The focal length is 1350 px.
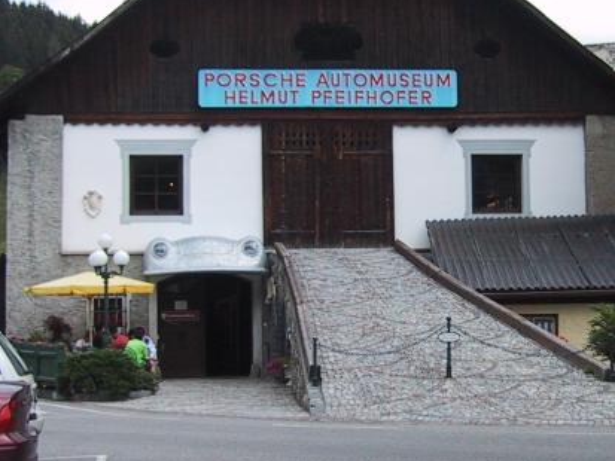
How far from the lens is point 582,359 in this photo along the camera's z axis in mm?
21003

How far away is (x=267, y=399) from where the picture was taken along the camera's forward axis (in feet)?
78.0

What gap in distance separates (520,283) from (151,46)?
10.2 m

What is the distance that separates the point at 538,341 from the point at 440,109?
427 inches

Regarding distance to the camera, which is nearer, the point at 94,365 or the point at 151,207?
the point at 94,365

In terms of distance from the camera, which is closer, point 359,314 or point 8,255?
point 359,314

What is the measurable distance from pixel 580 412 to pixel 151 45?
54.8ft

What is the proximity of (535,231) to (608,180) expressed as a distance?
8.78ft

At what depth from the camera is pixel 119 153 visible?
31818 millimetres

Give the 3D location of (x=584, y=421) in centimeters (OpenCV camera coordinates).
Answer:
(371, 256, 1806)

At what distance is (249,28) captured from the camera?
3200cm

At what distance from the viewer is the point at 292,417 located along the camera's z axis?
19647 millimetres

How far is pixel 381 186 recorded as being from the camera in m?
32.4

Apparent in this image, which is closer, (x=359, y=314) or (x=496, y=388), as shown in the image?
(x=496, y=388)

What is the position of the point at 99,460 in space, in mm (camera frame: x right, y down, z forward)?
(-2200, 2429, 14434)

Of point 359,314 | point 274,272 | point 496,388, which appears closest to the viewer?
point 496,388

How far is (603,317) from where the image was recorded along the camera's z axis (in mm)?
23074

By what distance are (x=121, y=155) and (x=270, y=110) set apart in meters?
3.64

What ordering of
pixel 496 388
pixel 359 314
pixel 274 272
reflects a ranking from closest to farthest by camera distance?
pixel 496 388, pixel 359 314, pixel 274 272

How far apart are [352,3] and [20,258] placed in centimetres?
986

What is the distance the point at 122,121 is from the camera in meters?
31.8

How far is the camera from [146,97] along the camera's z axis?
104 ft

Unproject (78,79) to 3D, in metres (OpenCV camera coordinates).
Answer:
(-5.36, -3.54, 31.77)
